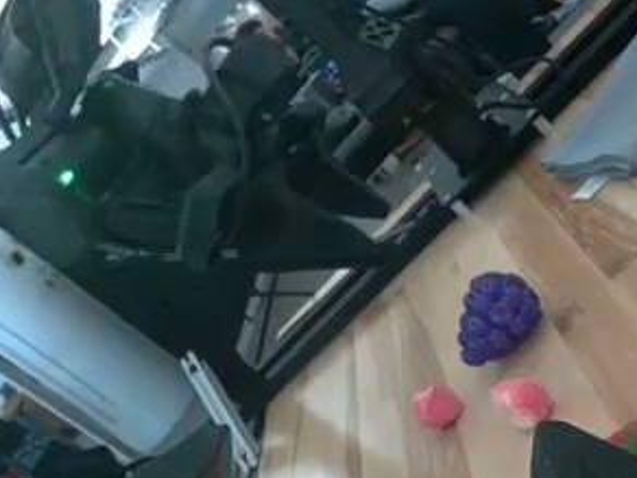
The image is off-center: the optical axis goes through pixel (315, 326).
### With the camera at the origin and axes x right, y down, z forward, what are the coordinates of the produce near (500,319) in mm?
(116, -5, 452)

